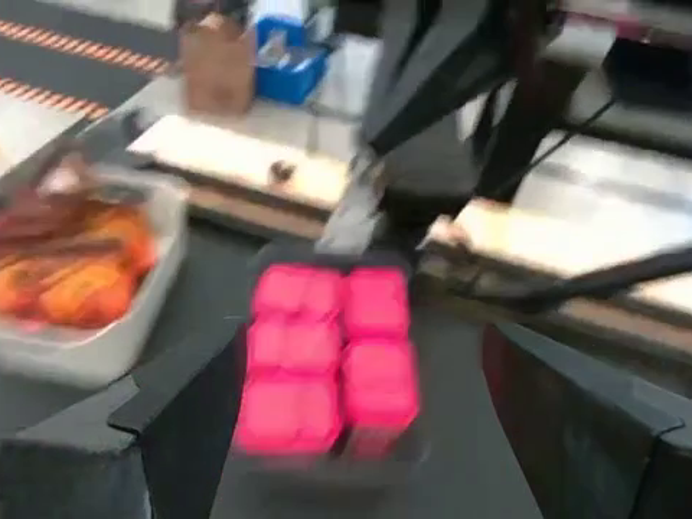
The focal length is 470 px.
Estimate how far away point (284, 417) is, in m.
0.312
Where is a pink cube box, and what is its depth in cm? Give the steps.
Position in the image: (289, 426)
Endpoints: (287, 376), (287, 454)
Apparent size = 454 − 376 = 78 px
Real size ≈ 5.3 cm
Depth = focal length × real size / apparent size = 470 × 5.3 / 78 = 31.9 cm
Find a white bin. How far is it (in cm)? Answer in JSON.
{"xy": [80, 358], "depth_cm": 35.3}
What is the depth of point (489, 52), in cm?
18.8
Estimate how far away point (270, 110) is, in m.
2.379
